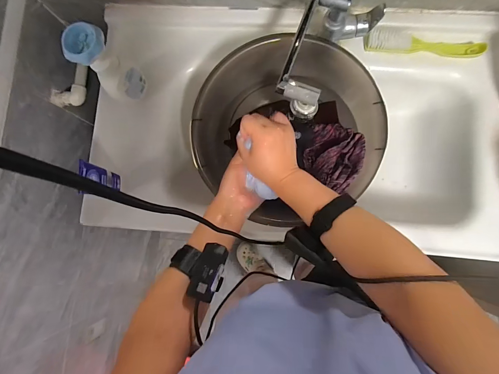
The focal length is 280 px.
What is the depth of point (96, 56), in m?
0.523
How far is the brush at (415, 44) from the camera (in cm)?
59.1
